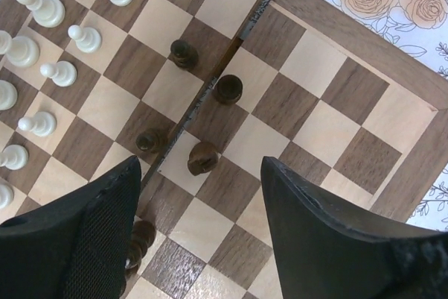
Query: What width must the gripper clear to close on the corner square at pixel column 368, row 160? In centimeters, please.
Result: Around 2.9 centimeters across.
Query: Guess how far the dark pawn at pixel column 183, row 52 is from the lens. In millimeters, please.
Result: It's about 174 millimeters away.
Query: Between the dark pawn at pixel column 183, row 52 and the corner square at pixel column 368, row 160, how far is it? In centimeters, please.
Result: It's about 12.8 centimeters.
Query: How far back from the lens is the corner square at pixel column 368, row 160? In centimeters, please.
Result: That's 19.4 centimeters.
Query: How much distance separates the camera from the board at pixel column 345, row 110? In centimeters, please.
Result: Estimated at 19.4 centimeters.
